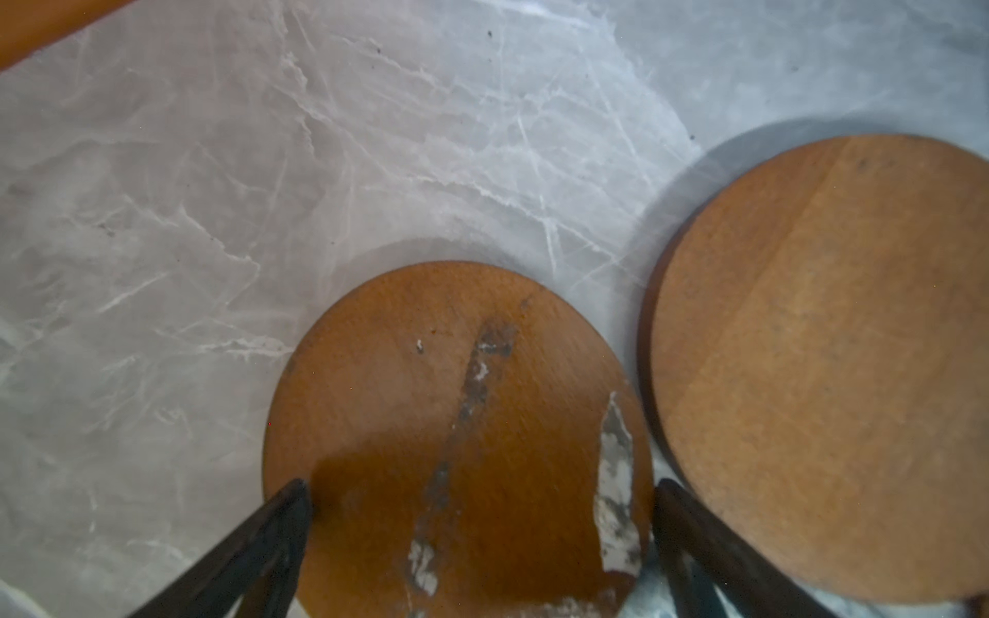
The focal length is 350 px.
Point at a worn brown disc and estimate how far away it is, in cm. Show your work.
Position in the image: (458, 426)
Opposite edges: (265, 441), (646, 438)
Size in pixels = sqrt((646 - 265)**2 + (441 - 438)**2) = 381 px
Actual size ~ 10.6 cm
Depth = focal length * actual size / size in pixels = 350 * 10.6 / 381 = 9.7 cm
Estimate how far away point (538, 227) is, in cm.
10.9
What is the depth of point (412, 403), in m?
0.098
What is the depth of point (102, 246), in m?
0.124
